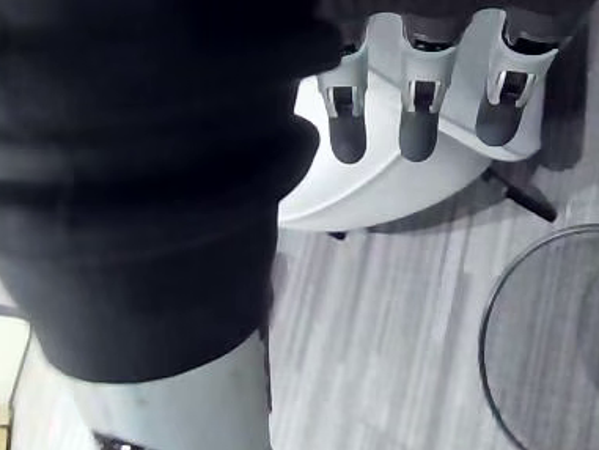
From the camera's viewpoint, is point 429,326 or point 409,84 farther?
point 429,326

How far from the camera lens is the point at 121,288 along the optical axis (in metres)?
0.055

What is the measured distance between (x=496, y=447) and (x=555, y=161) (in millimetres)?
466

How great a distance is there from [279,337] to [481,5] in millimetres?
1385

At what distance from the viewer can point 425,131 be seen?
0.634ft

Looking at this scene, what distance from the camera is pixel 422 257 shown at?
95.8 cm

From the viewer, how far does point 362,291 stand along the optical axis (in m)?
1.109

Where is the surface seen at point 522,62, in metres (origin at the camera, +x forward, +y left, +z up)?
(0.133, -0.065, 0.048)

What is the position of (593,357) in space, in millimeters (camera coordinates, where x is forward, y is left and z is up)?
(583, -389, -176)

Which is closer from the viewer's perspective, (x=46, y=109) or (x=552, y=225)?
(x=46, y=109)

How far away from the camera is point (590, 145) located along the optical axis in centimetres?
69.1

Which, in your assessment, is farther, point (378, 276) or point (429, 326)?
point (378, 276)

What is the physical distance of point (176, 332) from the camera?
0.196 ft

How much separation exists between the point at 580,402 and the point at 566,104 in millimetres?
475

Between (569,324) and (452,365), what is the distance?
283mm

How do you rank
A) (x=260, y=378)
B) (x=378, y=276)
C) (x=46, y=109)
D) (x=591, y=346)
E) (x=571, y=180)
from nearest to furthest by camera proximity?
(x=46, y=109)
(x=260, y=378)
(x=591, y=346)
(x=571, y=180)
(x=378, y=276)

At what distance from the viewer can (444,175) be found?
2.097ft

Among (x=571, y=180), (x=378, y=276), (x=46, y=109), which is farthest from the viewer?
(x=378, y=276)

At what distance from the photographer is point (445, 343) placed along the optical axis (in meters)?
0.836

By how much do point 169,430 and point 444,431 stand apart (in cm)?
83.4

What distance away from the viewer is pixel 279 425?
49.78 inches

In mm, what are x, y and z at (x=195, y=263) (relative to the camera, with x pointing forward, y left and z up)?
(55, 11, -4)

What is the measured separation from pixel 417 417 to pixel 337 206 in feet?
1.461
